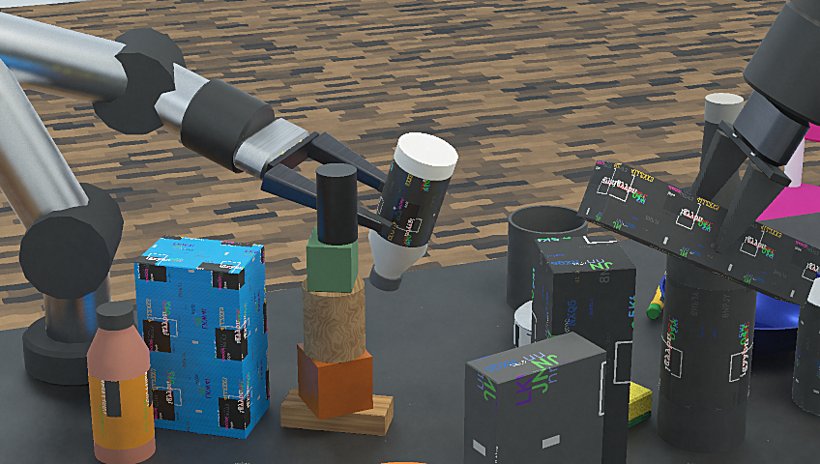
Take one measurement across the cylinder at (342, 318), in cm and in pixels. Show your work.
Physical size ≈ 5.2 cm
Edges: (303, 320), (364, 318)
Apparent size = √((364 - 303)² + (320 - 318)²) = 61 px
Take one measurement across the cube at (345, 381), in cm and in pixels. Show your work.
Physical size ≈ 6.7 cm
Edges: (298, 381), (372, 381)
Apparent size = 372 - 298 = 74 px
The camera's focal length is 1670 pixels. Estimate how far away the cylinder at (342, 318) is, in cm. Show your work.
Distance = focal length · physical size / apparent size = 1670 · 5.2 / 61 = 142.4 cm
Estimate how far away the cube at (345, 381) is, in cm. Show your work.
Distance = focal length · physical size / apparent size = 1670 · 6.7 / 74 = 151.2 cm
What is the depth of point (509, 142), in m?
4.385
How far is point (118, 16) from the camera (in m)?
5.620
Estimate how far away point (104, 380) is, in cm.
136.4
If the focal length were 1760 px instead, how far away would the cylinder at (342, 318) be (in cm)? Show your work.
Distance = focal length · physical size / apparent size = 1760 · 5.2 / 61 = 150.0 cm
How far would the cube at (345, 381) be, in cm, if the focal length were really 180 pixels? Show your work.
Distance = focal length · physical size / apparent size = 180 · 6.7 / 74 = 16.3 cm
